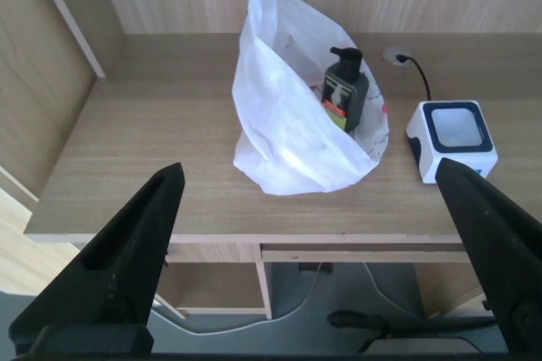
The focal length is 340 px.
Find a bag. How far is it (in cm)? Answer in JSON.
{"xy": [288, 130], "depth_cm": 41.5}
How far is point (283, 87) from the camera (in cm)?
40.8
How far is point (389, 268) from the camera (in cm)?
110.0
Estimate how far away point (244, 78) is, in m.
0.455
